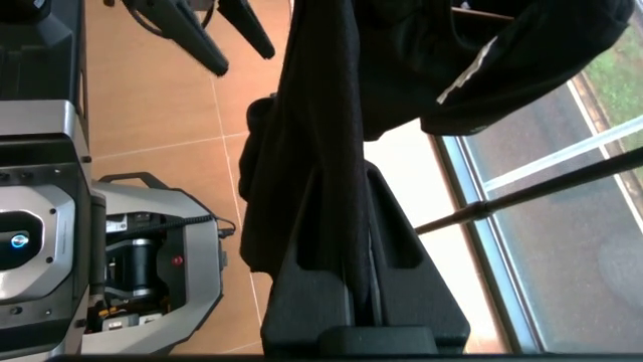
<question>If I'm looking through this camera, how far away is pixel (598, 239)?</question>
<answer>109.2 cm</answer>
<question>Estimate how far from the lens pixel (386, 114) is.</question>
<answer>67.3 cm</answer>
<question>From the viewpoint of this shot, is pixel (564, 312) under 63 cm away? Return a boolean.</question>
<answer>false</answer>
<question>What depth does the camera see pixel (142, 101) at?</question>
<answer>128.4 cm</answer>
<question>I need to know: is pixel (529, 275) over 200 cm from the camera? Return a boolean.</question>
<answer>false</answer>
